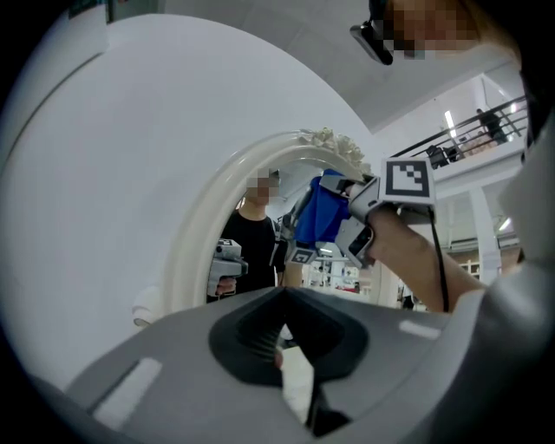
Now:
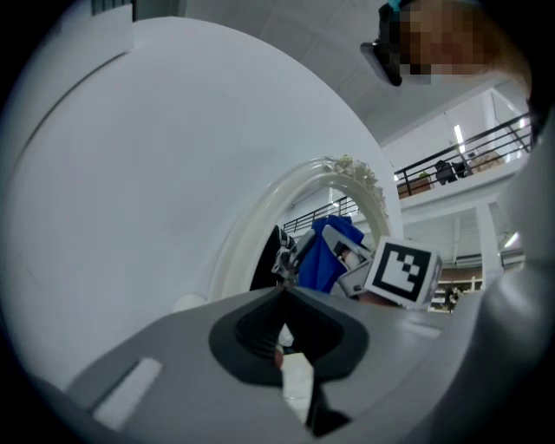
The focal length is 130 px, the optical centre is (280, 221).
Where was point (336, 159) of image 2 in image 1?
[313, 131]
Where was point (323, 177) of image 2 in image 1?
[297, 150]
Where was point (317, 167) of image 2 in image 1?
[292, 140]
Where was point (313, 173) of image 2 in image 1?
[286, 144]
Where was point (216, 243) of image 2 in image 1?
[177, 225]
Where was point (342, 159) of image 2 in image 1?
[320, 131]
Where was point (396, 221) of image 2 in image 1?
hidden
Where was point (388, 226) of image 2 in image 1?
hidden
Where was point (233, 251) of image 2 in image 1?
[188, 230]
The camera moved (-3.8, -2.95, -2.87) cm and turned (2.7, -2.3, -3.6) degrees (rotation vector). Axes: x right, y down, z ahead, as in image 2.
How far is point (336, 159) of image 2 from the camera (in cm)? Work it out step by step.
In image 1: (313, 131)
Lens distortion: too large to triangulate
Estimated depth ≈ 28.3 cm
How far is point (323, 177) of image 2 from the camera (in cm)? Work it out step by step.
In image 1: (297, 150)
Lens distortion: too large to triangulate
Estimated depth ≈ 26.5 cm
